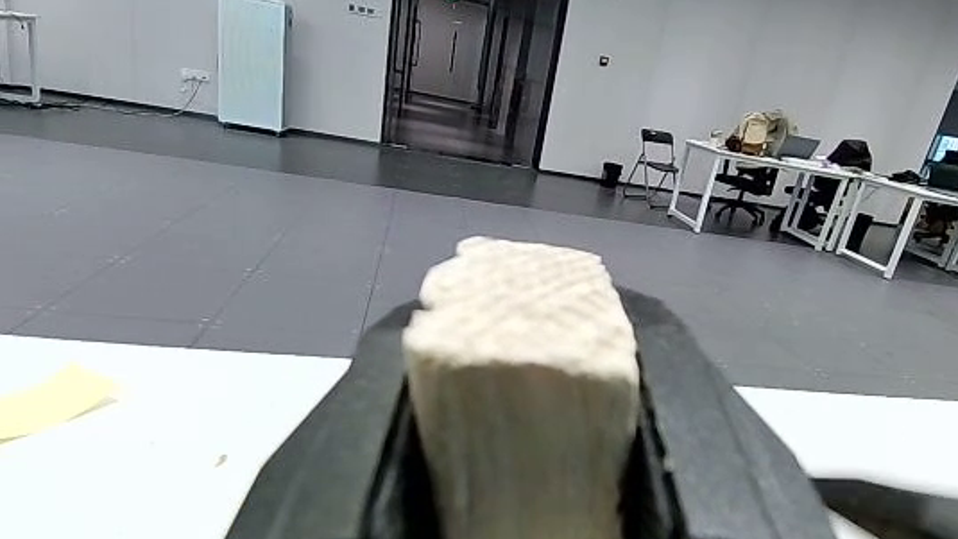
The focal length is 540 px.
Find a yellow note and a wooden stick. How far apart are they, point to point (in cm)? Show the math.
Yellow note: at (76, 389), depth ≈ 33.0 cm
Wooden stick: at (521, 339), depth ≈ 6.1 cm
Offset in the image plane ≈ 29.6 cm
Depth offset = 33.0 - 6.1 = 26.9 cm
Total distance = sqrt(offset in the image plane^2 + depth offset^2) = sqrt(29.6^2 + 26.9^2) = 40.0 cm
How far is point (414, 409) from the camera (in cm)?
6.2
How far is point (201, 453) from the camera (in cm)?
30.9
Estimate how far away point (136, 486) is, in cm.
27.9
